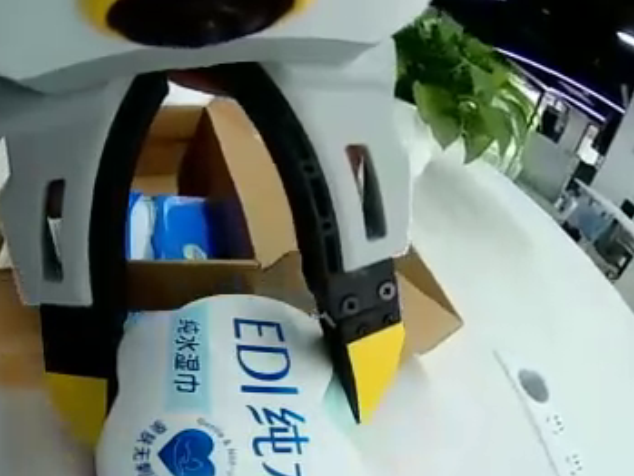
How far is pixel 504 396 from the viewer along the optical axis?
0.282 meters

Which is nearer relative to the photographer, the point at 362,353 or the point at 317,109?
the point at 317,109

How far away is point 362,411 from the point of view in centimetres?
12.3

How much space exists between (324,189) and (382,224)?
0.020 meters

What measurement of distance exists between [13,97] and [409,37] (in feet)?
1.889

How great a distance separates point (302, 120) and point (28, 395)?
8.31 inches

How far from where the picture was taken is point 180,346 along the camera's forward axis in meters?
0.105

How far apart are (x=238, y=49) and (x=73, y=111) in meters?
0.039

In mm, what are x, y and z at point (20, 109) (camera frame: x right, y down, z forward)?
(-64, -36, 67)

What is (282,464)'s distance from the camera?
79 millimetres

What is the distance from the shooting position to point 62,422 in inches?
6.20

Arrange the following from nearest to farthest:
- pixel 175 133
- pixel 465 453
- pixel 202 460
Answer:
pixel 202 460, pixel 465 453, pixel 175 133

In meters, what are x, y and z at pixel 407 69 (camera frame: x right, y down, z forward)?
(0.142, -0.260, 0.533)

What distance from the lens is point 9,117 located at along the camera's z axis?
66 millimetres

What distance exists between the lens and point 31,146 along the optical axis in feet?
0.236

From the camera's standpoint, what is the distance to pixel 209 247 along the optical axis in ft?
0.772

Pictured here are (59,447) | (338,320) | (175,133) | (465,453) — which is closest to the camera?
(338,320)

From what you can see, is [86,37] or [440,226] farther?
[440,226]

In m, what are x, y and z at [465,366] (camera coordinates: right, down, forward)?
(0.131, 0.100, 0.299)

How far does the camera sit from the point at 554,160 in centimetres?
300.9

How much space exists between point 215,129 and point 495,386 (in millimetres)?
328

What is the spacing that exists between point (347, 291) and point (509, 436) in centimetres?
24.3
